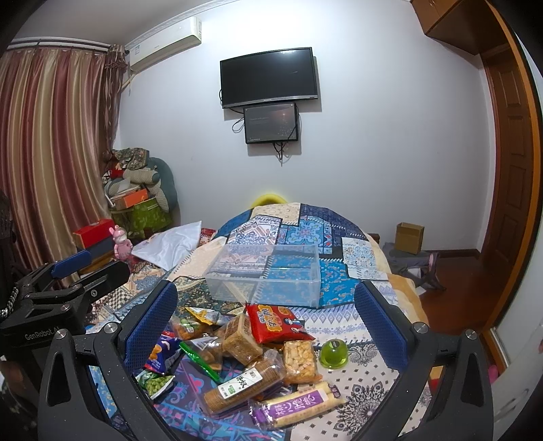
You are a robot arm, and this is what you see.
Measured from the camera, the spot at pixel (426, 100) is 104.4 cm away.
